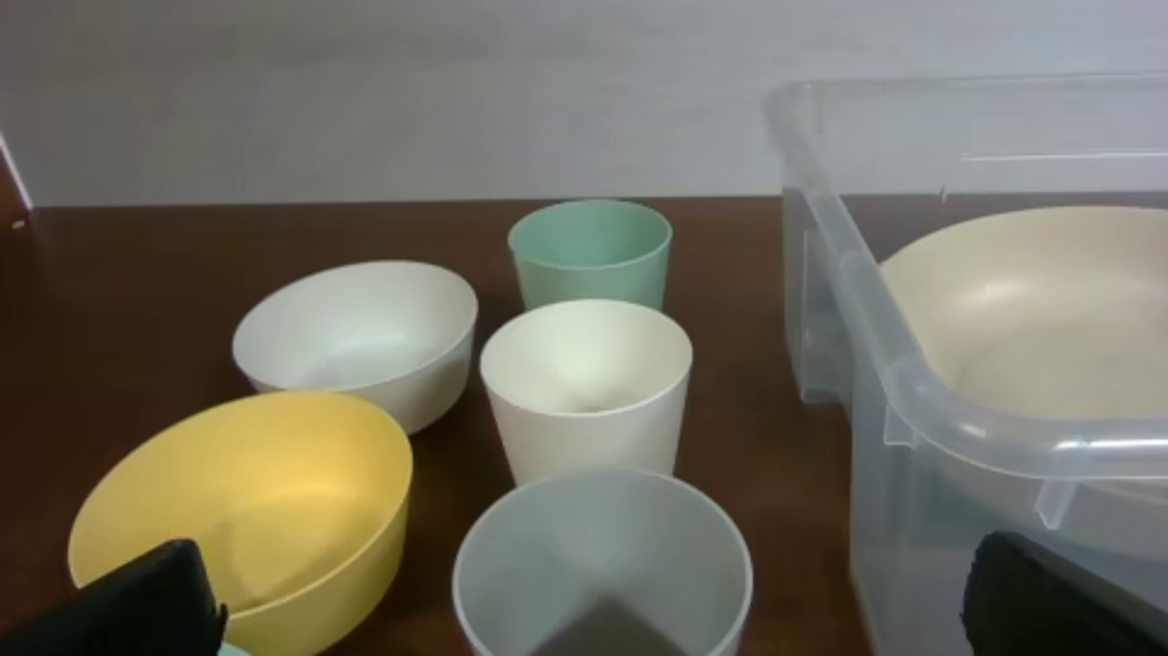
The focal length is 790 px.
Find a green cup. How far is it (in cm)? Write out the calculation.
Position in the image: (593, 241)
Edge pixels: (513, 252), (668, 255)
Apparent span = √((668 − 513)² + (255 − 252)²) = 155 px
Real span ≈ 7.7 cm
Depth = focal length × real span / apparent span = 790 × 7.7 / 155 = 39.2 cm
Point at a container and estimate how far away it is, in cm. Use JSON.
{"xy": [914, 154], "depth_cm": 39.9}
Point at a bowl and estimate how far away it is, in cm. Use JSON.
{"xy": [270, 479], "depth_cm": 34.2}
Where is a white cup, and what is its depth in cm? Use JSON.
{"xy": [584, 363], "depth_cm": 33.1}
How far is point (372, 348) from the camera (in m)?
0.44
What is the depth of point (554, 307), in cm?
32.2
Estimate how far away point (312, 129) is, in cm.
62.8
